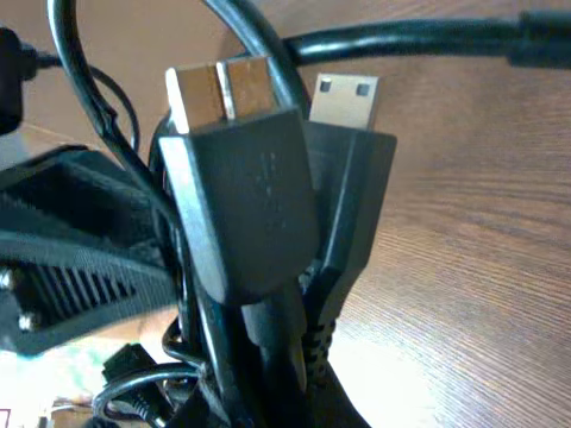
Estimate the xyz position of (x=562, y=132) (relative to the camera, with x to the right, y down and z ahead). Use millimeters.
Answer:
(147, -43, 205)

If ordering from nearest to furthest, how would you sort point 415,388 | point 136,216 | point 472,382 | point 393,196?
1. point 136,216
2. point 472,382
3. point 415,388
4. point 393,196

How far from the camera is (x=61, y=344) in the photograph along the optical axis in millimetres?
152

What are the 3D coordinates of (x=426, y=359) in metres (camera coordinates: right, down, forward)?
(0.088, 0.091, 0.241)

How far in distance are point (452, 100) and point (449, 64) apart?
0.032 metres

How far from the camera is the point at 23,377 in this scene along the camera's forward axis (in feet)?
6.849

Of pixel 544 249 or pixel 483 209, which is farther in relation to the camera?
pixel 483 209

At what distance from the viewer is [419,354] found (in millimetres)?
246

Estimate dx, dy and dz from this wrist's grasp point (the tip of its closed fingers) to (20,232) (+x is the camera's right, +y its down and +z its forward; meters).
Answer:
(-0.092, -0.028, 0.039)

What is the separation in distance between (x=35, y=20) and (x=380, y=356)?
0.852m

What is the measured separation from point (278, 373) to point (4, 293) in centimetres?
12.7

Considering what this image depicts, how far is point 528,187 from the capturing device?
0.699ft

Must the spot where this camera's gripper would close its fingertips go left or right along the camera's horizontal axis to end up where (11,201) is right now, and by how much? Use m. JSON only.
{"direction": "left", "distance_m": 0.103}

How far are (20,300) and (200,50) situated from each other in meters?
0.849

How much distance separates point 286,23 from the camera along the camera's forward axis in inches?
23.23

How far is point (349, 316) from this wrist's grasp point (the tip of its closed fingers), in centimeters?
22.5

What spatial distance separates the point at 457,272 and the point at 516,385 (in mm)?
68

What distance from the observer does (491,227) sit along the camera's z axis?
0.740 feet

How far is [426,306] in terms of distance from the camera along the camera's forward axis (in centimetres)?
25.0

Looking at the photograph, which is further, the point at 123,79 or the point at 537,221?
the point at 123,79

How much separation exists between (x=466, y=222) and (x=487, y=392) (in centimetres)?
9.6

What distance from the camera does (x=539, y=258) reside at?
0.199 m

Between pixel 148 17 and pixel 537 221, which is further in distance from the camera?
pixel 148 17

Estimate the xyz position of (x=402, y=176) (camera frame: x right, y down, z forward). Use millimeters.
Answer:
(90, -29, 298)

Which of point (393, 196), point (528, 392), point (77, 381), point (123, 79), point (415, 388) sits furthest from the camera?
point (77, 381)

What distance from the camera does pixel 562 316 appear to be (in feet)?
0.605

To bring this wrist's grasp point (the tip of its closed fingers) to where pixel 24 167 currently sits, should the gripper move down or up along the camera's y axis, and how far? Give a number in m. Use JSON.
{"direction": "up", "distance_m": 0.056}
